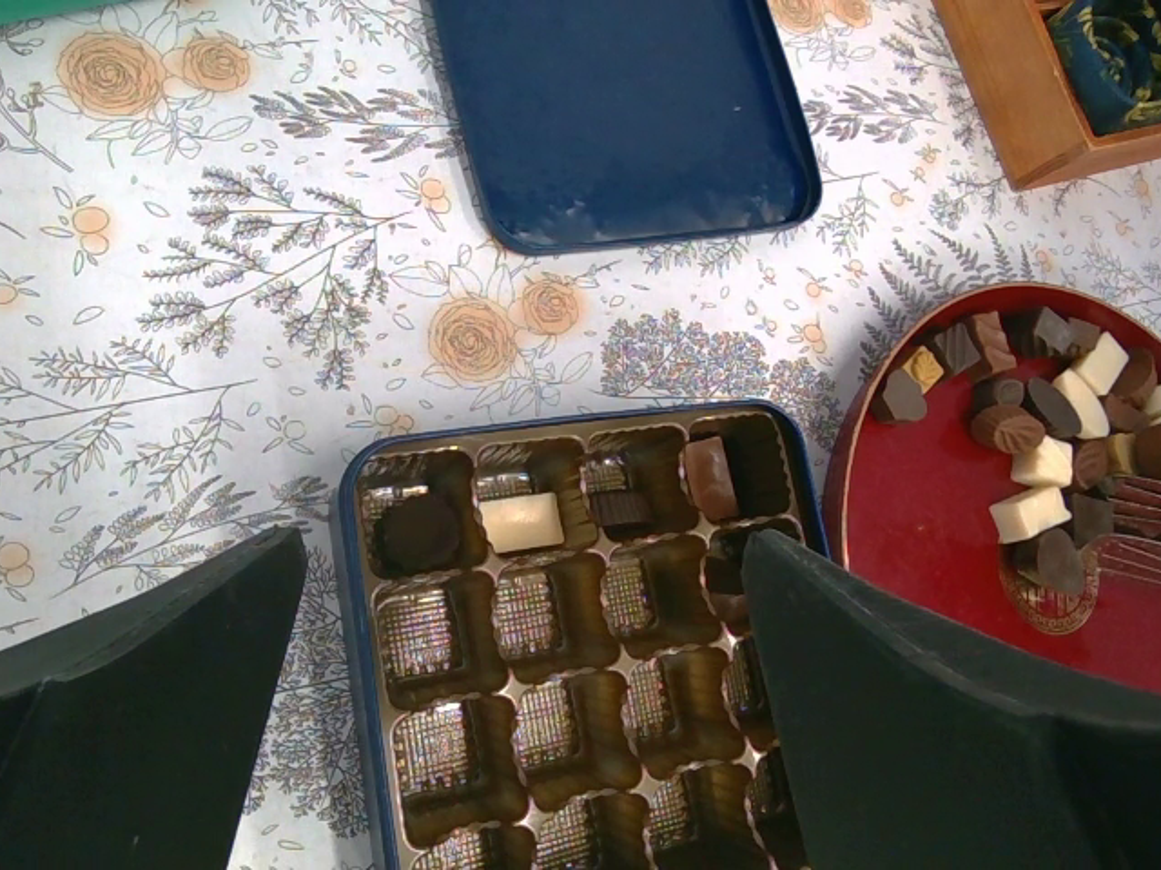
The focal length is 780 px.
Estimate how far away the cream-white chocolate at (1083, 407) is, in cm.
42.2
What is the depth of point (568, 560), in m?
0.314
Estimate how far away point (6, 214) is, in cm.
29.2
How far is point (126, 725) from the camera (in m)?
0.085
